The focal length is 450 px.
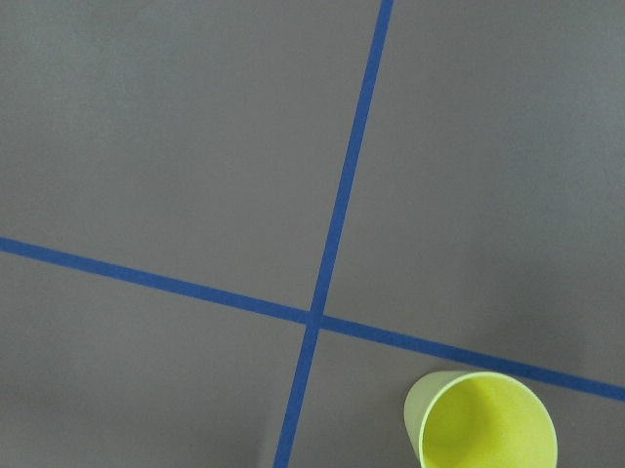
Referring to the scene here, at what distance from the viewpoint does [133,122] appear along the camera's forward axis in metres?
0.357

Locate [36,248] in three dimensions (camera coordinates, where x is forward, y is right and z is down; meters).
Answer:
(0.339, -0.207, 0.009)

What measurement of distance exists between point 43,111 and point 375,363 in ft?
1.057

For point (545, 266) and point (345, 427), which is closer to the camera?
point (345, 427)

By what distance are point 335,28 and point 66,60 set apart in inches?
8.62

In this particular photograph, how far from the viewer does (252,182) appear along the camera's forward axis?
1.155 feet

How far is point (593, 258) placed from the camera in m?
0.350

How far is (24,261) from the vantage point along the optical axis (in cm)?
33.7

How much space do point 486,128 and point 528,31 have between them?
0.096m

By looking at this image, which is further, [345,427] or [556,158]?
[556,158]

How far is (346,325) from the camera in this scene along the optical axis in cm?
33.7

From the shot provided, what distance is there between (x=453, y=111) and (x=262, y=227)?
0.590ft

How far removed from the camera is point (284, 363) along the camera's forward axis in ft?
1.086

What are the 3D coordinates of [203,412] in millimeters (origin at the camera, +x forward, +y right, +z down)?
(324, -78, 126)

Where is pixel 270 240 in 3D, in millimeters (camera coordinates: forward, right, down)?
(345, -32, 3)

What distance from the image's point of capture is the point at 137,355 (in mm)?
329

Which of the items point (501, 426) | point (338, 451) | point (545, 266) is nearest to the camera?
point (501, 426)

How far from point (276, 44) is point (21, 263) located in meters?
0.260

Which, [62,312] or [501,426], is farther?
[62,312]

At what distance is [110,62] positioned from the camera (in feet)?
1.197

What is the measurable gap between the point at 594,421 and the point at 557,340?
0.063 m

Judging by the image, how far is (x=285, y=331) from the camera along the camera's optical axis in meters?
0.335

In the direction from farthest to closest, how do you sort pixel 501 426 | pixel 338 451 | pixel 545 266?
pixel 545 266 > pixel 338 451 > pixel 501 426
